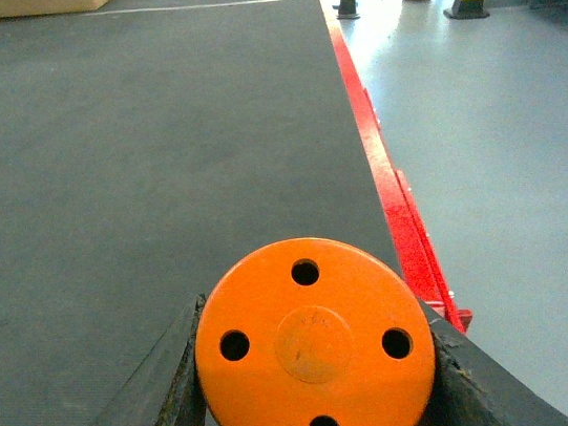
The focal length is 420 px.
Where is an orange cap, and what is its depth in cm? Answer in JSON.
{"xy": [316, 349], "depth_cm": 7.5}
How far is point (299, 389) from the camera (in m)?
0.074
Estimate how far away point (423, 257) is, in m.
0.414
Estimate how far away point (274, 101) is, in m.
0.740
